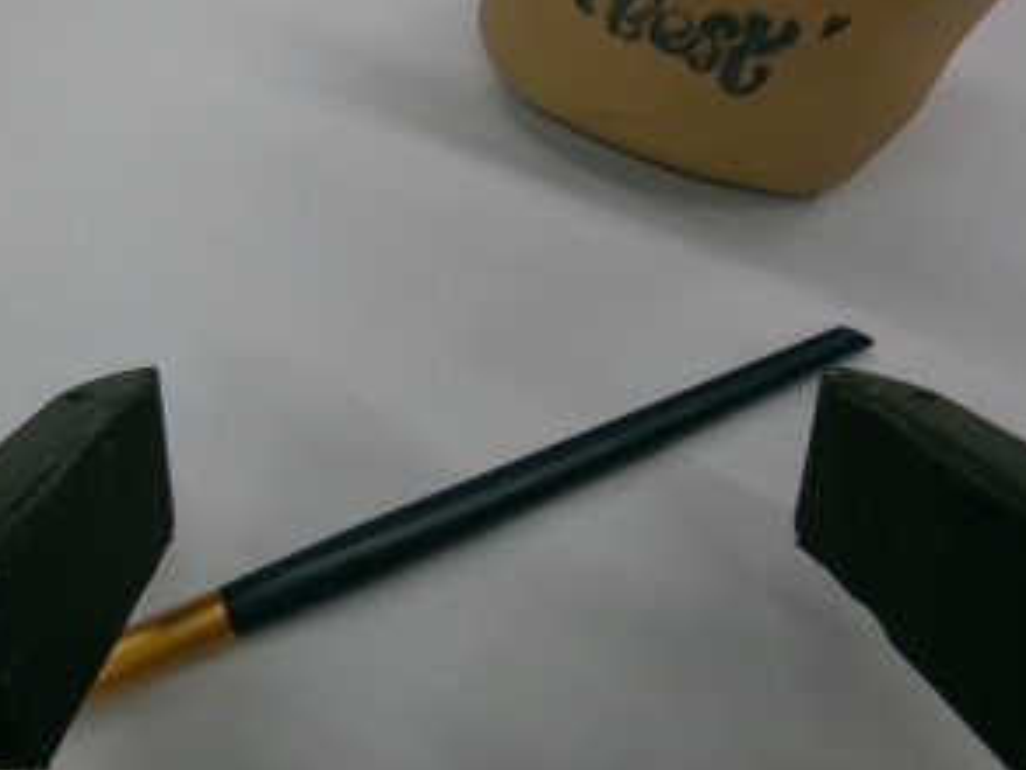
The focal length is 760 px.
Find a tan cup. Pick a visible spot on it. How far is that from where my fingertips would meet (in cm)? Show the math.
Where the fingertips would meet: at (475, 401), depth: about 11.2 cm
Tan cup: at (744, 54), depth: about 11.4 cm
Ahead = object depth - fingertip depth = 11.4 - 11.2 = 0.2 cm
Right of the fingertips: about 4.1 cm
Down from the fingertips: about -5.2 cm
Total distance = sqrt(ahead^2 + right^2 + down^2) = sqrt(0.2^2 + 4.1^2 + (-5.2)^2) = 6.6 cm
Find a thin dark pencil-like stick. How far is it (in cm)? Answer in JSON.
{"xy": [383, 544], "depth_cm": 10.8}
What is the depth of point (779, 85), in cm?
11.6
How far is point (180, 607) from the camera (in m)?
0.105
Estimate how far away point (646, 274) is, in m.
0.132
